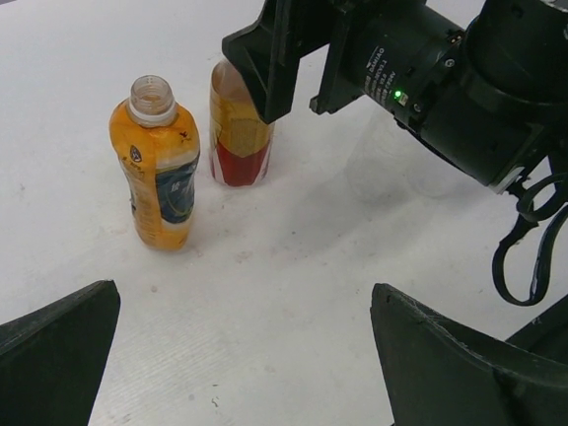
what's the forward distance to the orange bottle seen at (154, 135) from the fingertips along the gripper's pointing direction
163 millimeters.

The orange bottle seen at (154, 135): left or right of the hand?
Left.

